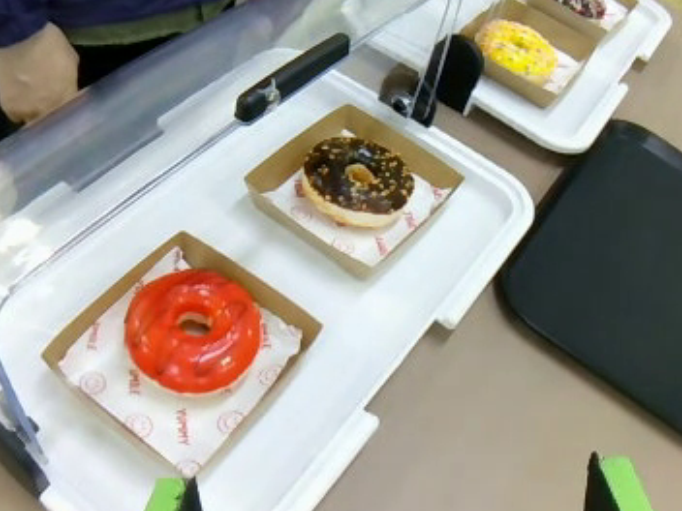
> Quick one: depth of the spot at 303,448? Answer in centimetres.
45.7
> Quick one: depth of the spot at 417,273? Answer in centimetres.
56.6
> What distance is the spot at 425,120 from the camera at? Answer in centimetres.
63.5
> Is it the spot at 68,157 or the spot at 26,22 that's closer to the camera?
spot at 68,157
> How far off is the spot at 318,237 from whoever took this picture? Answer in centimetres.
54.1
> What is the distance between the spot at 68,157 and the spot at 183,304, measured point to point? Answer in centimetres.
13.3
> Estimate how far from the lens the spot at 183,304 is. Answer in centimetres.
46.8
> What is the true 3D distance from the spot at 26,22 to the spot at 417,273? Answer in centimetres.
44.3
